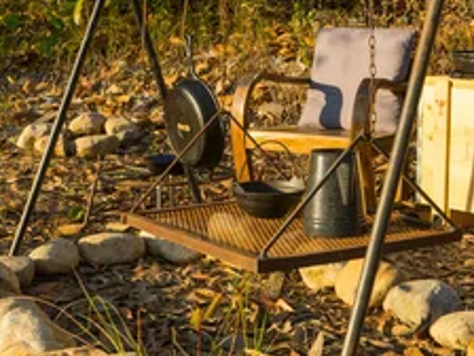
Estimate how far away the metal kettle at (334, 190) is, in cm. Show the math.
Edges: (332, 148), (332, 238)
Physical span: about 23.4 cm
Apparent span = 238 - 148 = 90 px
Focal length: about 1120 px
Depth = focal length * physical span / apparent span = 1120 * 23.4 / 90 = 291.2 cm
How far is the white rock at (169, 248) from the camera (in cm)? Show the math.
Edges: (139, 235), (200, 258)
Physical span: about 22.4 cm
Apparent span = sqrt((200 - 139)^2 + (258 - 235)^2) = 65 px
Depth = focal length * physical span / apparent span = 1120 * 22.4 / 65 = 386.0 cm
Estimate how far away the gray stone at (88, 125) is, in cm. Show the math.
Edges: (66, 126), (105, 120)
Physical span: about 20.7 cm
Apparent span = sqrt((105 - 66)^2 + (126 - 120)^2) = 39 px
Depth = focal length * physical span / apparent span = 1120 * 20.7 / 39 = 594.5 cm
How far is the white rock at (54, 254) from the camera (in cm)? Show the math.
Edges: (28, 256), (80, 256)
Physical span: about 16.7 cm
Apparent span = 80 - 28 = 52 px
Depth = focal length * physical span / apparent span = 1120 * 16.7 / 52 = 359.7 cm
